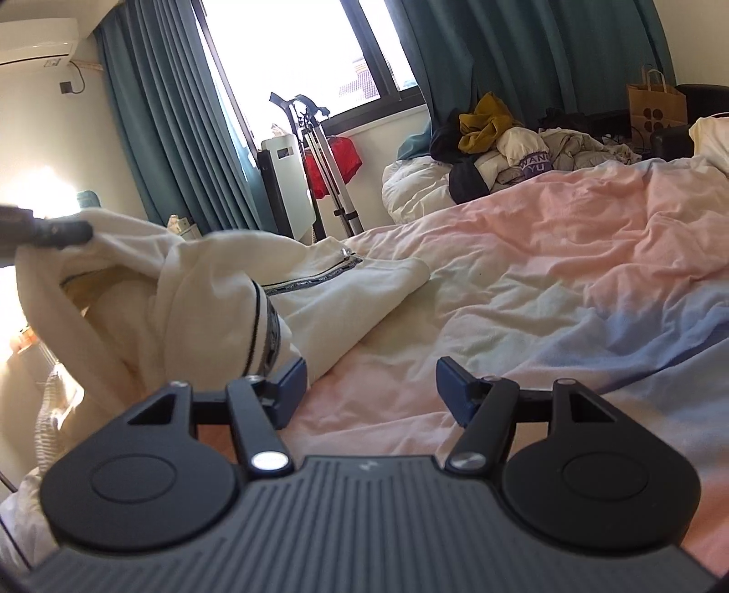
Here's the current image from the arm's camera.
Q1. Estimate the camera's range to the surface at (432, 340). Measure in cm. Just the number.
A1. 34.8

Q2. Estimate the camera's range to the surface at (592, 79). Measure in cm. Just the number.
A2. 112.1

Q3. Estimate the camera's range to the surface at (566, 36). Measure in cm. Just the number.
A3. 105.4

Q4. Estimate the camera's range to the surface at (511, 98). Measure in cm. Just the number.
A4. 125.7

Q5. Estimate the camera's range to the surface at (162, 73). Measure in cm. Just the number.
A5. 141.5

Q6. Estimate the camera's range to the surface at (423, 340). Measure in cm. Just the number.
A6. 35.6

